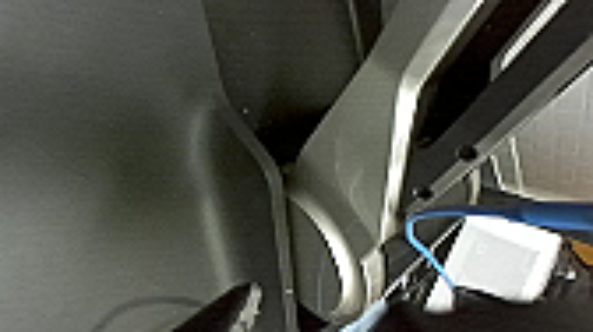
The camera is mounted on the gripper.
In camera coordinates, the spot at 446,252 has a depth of 89.5 cm.
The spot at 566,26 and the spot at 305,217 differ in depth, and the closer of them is the spot at 566,26.
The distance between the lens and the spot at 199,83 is 20.9 cm.
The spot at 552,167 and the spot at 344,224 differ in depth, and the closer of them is the spot at 344,224.
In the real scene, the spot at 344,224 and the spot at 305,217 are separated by 2.7 cm, point to point.
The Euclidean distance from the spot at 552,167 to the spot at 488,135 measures 180.6 cm.
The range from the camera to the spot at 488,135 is 14.4 cm.
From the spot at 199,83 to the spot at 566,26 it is 18.6 cm.
